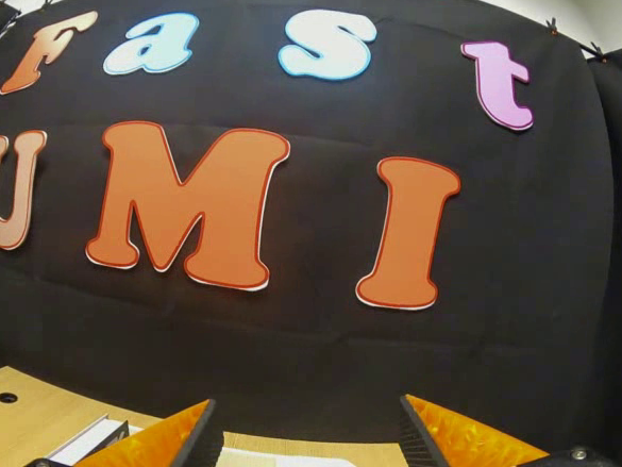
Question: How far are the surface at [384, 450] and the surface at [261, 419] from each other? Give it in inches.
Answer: My estimate is 11.1 inches.

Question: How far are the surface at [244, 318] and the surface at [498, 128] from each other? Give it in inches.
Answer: My estimate is 27.0 inches.

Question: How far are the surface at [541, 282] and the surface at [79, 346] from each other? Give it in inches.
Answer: My estimate is 41.2 inches.

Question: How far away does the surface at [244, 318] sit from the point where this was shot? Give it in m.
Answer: 0.605 meters, roughly.

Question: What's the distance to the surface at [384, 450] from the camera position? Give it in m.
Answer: 0.581 meters from the camera.

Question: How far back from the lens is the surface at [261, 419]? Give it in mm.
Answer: The surface at [261, 419] sits about 614 millimeters away.

